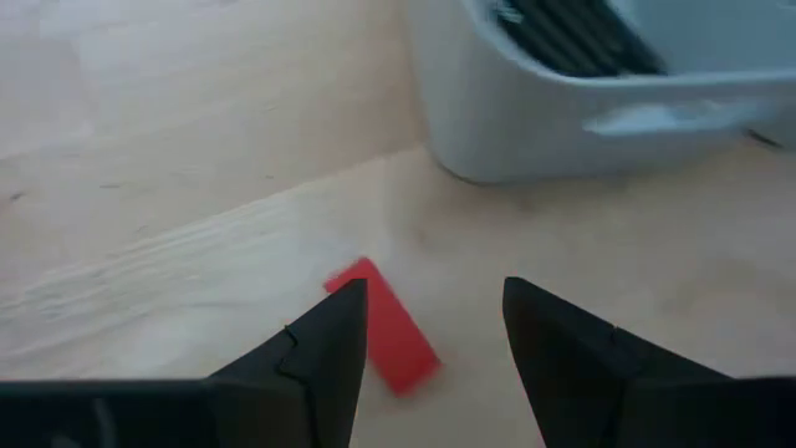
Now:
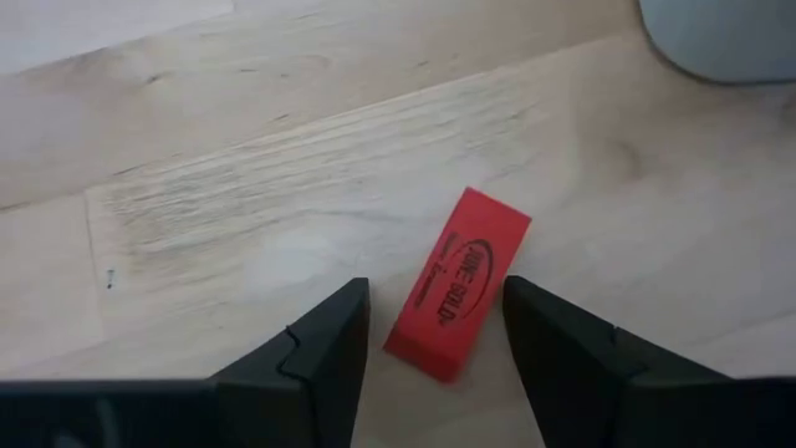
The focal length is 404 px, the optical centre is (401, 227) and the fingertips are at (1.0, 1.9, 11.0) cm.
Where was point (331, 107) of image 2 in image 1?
[189, 215]
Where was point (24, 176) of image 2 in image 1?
out of view
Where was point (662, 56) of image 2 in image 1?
[439, 164]
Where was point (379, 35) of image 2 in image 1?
[229, 154]
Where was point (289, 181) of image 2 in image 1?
[154, 280]
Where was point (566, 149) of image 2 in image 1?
[378, 238]
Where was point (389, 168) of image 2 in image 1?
[245, 262]
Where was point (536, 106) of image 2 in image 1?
[357, 205]
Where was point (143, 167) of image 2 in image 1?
[10, 279]
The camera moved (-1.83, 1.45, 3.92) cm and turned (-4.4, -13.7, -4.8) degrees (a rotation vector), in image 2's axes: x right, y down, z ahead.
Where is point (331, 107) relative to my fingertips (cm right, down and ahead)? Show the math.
Same point in image 1: (189, 215)
Lens distortion: small
With the camera's turn undone = (189, 215) rotated by (4.4, 13.7, 4.8) degrees = (302, 174)
Shift in y = 174 - 107 = 67 px
Pixels from centre = 174 - 227 = -53 px
Depth = (focal length × move down - pixels from centre × move ahead) / shift = (404 × 1.45 - (-53) × 3.92) / 67 = (585.8 - (-207.76)) / 67 = 793.56 / 67 = 11.8 cm
Right of the camera = (x - centre x) × depth / focal length = (331 - 401) × 11.8 / 404 = -2.0 cm
Down from the camera = (y - centre y) × depth / focal length = (107 - 227) × 11.8 / 404 = -3.5 cm
Offset = (right, down, depth) - fingertips = (-2.0, -3.5, 11.8) - (1.0, 1.9, 11.0) = (-3.0, -5.4, 0.8) cm
Between the fingers? no
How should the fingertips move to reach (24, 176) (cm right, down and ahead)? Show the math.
Same point in image 1: out of view, so can't triangulate
Estimated depth ≈ 12.1 cm
Right of the camera ≈ -11.5 cm
Down from the camera ≈ -1.6 cm
Offset = (right, down, depth) - fingertips = (-11.5, -1.6, 12.1) - (1.0, 1.9, 11.0) = (-12.5, -3.5, 1.1) cm
Between the fingers? no
